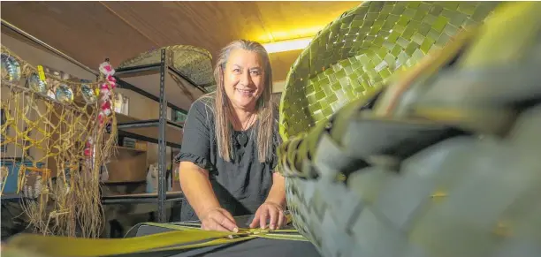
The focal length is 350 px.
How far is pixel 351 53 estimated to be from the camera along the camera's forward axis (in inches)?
17.7

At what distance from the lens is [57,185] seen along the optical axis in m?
1.53

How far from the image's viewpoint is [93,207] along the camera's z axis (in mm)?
1619

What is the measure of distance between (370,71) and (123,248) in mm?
331

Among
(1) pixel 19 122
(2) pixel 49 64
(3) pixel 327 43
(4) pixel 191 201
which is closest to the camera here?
(3) pixel 327 43

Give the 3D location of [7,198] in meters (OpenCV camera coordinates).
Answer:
(-1.08, 0.29, 1.44)

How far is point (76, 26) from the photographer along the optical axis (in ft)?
6.81

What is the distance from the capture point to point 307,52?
407 mm

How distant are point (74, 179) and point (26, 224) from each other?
323mm

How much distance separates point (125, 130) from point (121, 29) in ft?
2.15

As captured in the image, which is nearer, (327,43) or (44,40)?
(327,43)

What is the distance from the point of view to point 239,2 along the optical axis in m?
1.88

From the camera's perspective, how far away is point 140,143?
3061mm

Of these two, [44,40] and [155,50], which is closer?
[155,50]

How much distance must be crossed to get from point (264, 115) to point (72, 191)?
3.67ft

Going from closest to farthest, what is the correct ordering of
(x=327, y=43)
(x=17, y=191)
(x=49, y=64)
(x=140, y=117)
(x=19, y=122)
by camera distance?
(x=327, y=43) < (x=17, y=191) < (x=19, y=122) < (x=49, y=64) < (x=140, y=117)

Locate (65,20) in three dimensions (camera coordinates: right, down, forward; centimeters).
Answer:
(-117, -62, 201)

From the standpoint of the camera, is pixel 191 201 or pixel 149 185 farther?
pixel 149 185

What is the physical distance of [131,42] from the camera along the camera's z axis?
2.36 m

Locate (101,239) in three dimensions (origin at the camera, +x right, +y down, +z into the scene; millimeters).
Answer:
(-119, 78, 247)

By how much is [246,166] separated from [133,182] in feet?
7.01

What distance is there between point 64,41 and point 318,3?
1663mm

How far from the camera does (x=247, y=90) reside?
87cm
